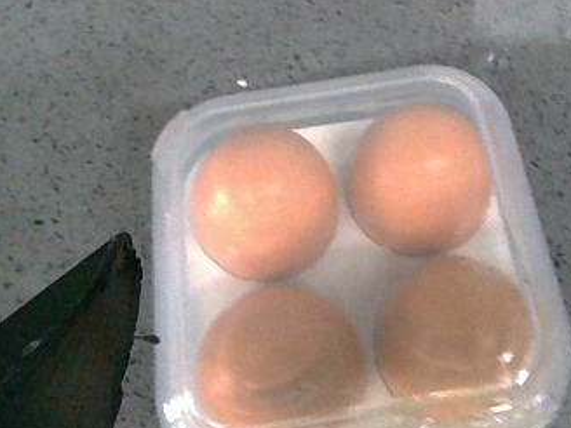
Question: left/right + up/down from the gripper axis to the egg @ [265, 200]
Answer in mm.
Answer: left: 32 and down: 39

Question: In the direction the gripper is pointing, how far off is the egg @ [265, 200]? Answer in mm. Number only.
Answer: 67

